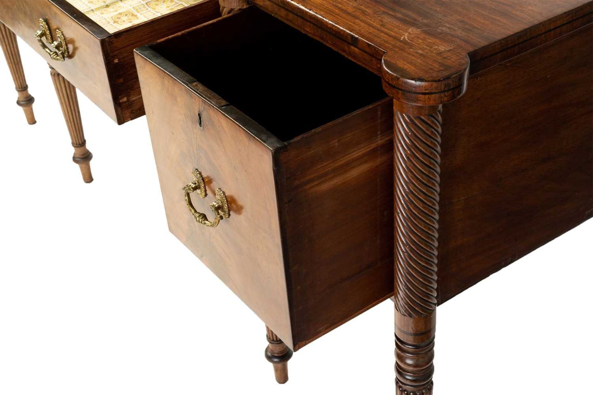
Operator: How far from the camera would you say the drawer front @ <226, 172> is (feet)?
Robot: It's 5.8 ft away.
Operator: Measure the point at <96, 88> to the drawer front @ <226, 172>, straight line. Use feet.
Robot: About 1.5 ft apart.
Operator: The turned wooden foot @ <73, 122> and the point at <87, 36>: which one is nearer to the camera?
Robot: The point at <87, 36> is the nearer one.
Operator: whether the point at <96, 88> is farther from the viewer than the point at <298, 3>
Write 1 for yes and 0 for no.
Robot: 1
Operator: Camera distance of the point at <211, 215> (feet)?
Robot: 6.1 ft, roughly.
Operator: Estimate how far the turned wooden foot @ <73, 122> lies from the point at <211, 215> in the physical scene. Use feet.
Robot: It comes to 2.5 ft.
